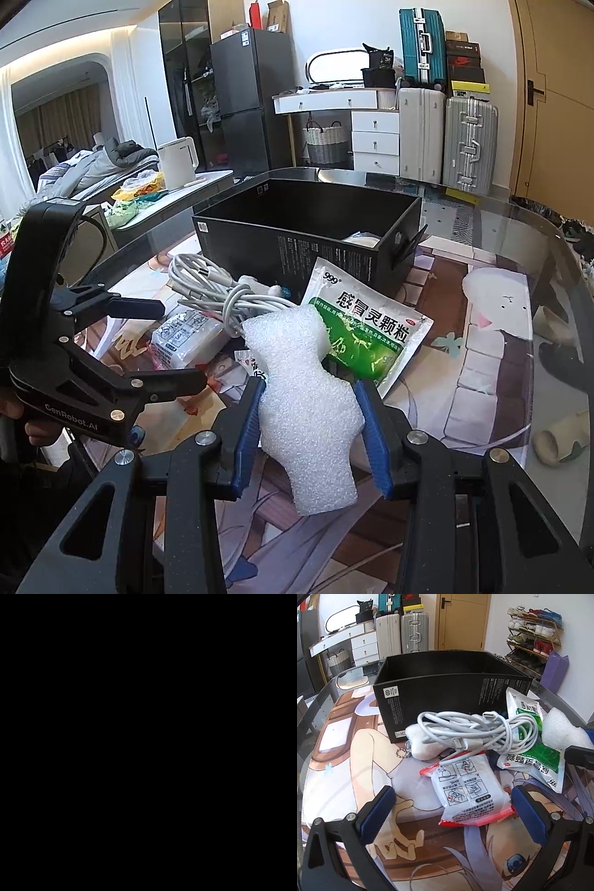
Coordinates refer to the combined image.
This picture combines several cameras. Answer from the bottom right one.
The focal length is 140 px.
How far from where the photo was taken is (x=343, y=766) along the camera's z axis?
0.130m

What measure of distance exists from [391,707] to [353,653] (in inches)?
75.90

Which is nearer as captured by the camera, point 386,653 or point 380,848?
point 380,848

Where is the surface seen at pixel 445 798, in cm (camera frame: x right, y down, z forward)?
(0.0, 3.9, 9.2)

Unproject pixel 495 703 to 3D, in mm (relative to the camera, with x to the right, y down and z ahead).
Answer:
(57, -45, 149)

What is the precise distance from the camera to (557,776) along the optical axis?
0.109m

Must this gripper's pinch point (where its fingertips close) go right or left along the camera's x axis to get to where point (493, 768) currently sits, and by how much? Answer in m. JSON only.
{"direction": "right", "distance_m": 0.040}

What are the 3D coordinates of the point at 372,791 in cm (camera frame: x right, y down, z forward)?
(-7.0, 4.5, 11.5)

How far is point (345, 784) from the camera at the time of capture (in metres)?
0.116

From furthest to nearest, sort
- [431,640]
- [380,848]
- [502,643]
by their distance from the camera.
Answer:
[431,640] → [502,643] → [380,848]

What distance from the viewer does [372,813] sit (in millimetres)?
72

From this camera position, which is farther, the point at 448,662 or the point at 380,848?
the point at 448,662

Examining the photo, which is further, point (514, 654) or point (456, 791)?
point (514, 654)

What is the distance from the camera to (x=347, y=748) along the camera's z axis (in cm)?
14.7

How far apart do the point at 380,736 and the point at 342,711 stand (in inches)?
4.91

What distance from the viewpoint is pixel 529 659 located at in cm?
121.9

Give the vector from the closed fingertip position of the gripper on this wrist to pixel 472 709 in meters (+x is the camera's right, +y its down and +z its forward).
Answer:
(0.021, -0.074, 0.016)

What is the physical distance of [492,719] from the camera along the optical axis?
0.104 metres

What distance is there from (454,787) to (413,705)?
0.262ft

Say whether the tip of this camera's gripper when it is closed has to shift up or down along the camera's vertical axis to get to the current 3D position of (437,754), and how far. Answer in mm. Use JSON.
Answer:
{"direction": "up", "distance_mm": 26}

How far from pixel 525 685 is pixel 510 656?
1.783 meters

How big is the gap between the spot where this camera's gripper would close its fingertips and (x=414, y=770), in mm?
40

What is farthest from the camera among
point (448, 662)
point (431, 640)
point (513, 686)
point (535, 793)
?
point (431, 640)

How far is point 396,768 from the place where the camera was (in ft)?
0.438

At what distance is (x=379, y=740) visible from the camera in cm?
15.7

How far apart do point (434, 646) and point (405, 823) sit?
2.492 m
